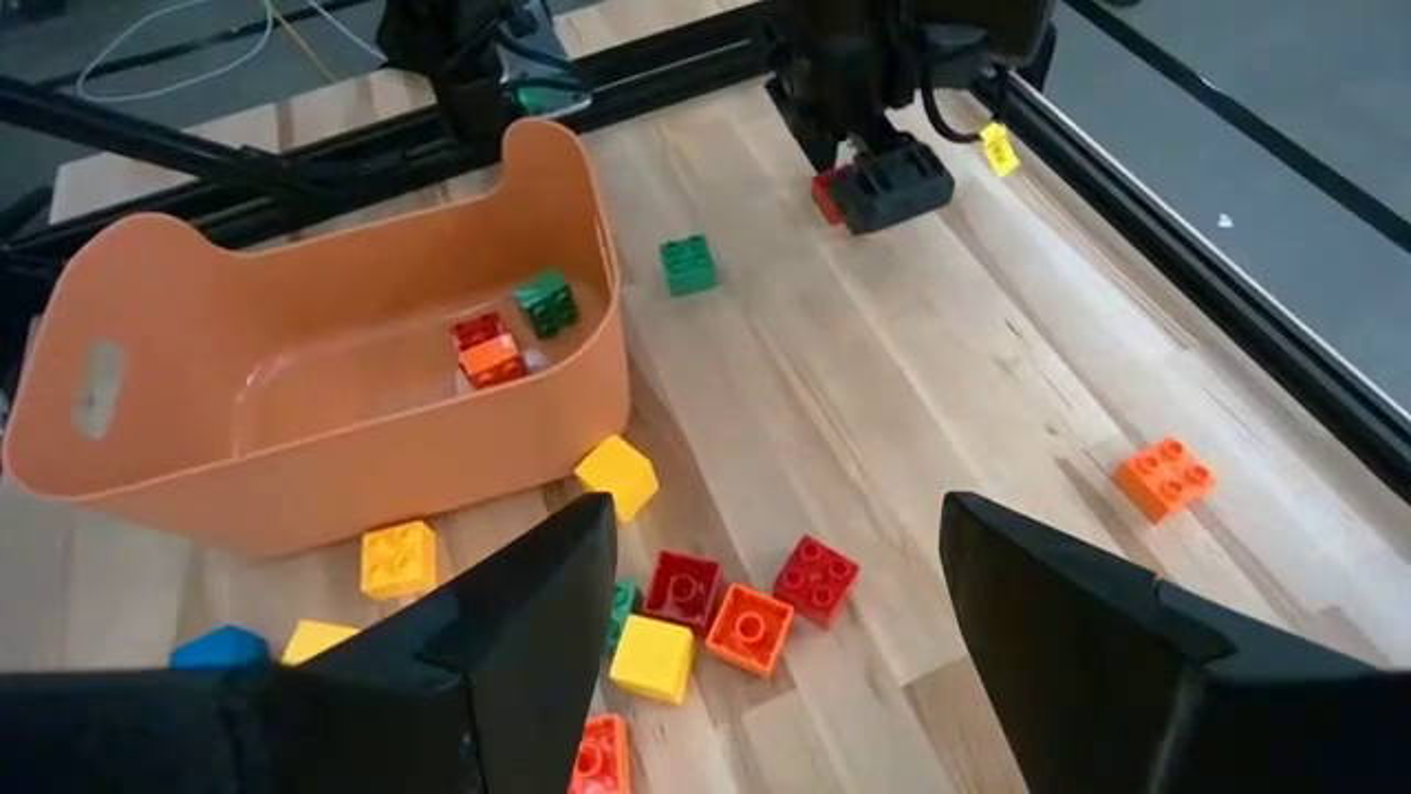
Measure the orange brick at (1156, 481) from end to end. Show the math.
Real size: about 3.7 cm
Endpoints: (1129, 497), (1197, 460)
Apparent size = sqrt((1197 - 1129)^2 + (497 - 460)^2) = 77 px
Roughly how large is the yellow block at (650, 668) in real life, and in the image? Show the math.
Real size: about 3.2 cm
Endpoints: (643, 696), (663, 623)
Apparent size = sqrt((663 - 643)^2 + (696 - 623)^2) = 76 px
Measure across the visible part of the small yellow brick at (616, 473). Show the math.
Real size: about 3.8 cm
Endpoints: (593, 452), (644, 500)
Apparent size = sqrt((644 - 593)^2 + (500 - 452)^2) = 70 px
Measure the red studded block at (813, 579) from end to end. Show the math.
Real size: about 3.3 cm
Endpoints: (785, 563), (846, 599)
Apparent size = sqrt((846 - 785)^2 + (599 - 563)^2) = 71 px
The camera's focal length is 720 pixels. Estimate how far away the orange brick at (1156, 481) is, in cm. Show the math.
Depth = focal length * real size / apparent size = 720 * 3.7 / 77 = 34.6 cm
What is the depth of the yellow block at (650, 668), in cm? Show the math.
Depth = focal length * real size / apparent size = 720 * 3.2 / 76 = 30.3 cm
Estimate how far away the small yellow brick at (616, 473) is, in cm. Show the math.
Depth = focal length * real size / apparent size = 720 * 3.8 / 70 = 39.1 cm
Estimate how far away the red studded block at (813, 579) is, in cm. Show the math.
Depth = focal length * real size / apparent size = 720 * 3.3 / 71 = 33.5 cm
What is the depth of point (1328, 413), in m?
0.383
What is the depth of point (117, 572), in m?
0.401
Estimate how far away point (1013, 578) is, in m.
0.085
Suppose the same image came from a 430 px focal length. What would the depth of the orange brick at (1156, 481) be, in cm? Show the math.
Depth = focal length * real size / apparent size = 430 * 3.7 / 77 = 20.7 cm
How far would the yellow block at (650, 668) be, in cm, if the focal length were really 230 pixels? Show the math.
Depth = focal length * real size / apparent size = 230 * 3.2 / 76 = 9.7 cm
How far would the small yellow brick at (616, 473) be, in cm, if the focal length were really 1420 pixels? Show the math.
Depth = focal length * real size / apparent size = 1420 * 3.8 / 70 = 77.1 cm
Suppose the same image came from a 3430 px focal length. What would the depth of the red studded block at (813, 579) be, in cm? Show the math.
Depth = focal length * real size / apparent size = 3430 * 3.3 / 71 = 159.4 cm
